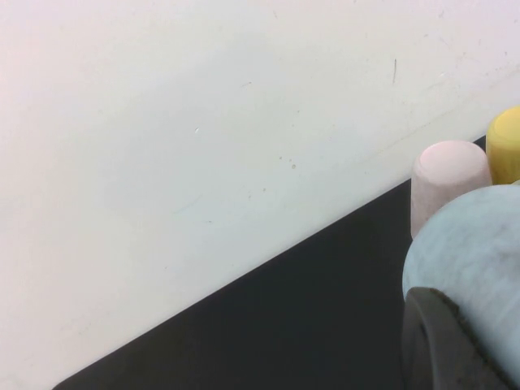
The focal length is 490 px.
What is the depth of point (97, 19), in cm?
44.8
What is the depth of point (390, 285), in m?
0.540
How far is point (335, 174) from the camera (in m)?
0.616
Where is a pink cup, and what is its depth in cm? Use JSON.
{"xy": [447, 183], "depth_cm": 42.2}
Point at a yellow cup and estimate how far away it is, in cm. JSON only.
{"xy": [505, 142], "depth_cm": 42.7}
